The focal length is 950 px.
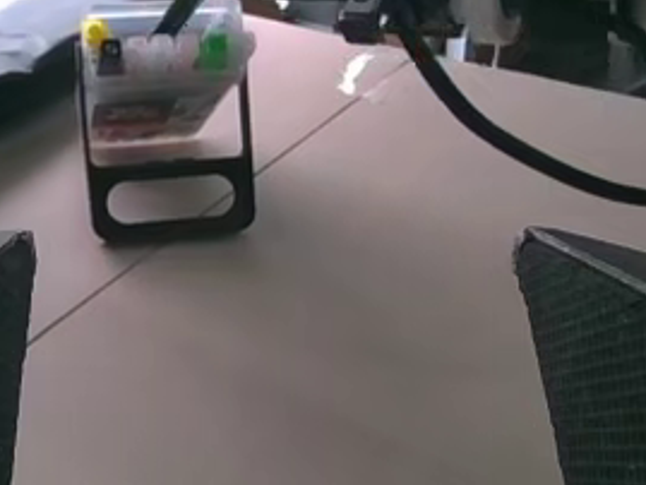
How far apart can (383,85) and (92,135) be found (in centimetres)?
23.5

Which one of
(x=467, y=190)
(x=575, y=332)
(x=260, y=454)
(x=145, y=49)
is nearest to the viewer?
(x=575, y=332)

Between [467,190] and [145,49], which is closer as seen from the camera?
[145,49]

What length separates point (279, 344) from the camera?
37.3cm

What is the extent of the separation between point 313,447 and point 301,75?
1.150 feet

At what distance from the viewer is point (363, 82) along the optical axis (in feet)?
2.039

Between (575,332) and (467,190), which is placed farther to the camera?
(467,190)

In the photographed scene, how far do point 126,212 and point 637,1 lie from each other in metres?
0.248

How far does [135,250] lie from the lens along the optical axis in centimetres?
42.6

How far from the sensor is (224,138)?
1.508ft

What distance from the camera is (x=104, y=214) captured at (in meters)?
0.432

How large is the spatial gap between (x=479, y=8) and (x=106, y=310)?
19.1cm

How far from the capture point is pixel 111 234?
43.0 centimetres

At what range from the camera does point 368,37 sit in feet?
1.026

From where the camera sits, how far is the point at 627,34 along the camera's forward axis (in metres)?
0.302

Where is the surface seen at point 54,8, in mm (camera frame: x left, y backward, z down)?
(175, -597, -154)

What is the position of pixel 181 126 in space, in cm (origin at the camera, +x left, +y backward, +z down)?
(6.8, -44.9, -5.6)
